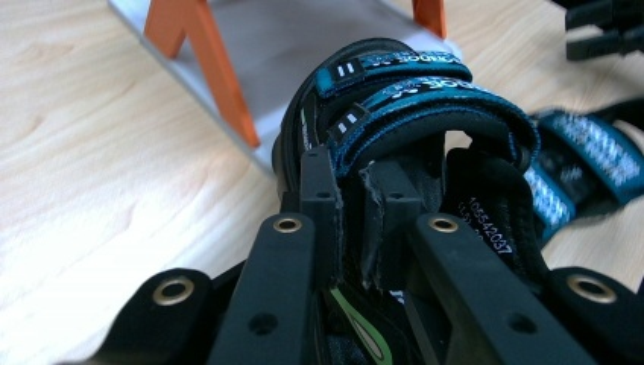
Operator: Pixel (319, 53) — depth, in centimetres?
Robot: It's 29.8 centimetres away.
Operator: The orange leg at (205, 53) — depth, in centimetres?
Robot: It's 19.8 centimetres away.
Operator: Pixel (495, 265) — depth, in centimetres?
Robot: It's 6.2 centimetres away.
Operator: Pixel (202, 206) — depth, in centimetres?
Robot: It's 20.7 centimetres away.
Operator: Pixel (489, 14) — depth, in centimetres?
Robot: It's 42.0 centimetres away.
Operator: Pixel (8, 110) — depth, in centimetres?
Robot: It's 21.9 centimetres away.
